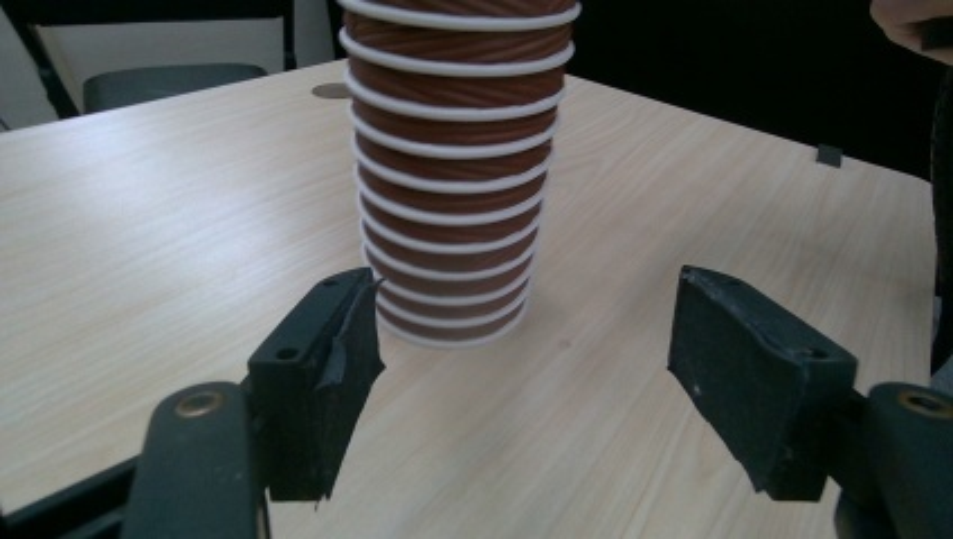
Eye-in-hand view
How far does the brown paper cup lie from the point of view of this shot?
The distance from the camera to the brown paper cup comes out to 16.3cm.
